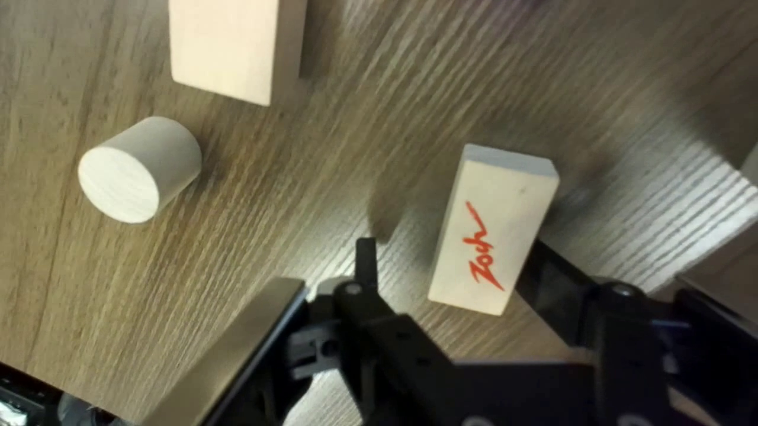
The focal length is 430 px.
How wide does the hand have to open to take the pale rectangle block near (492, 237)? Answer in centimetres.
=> 2.9
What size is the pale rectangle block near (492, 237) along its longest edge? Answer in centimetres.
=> 5.6
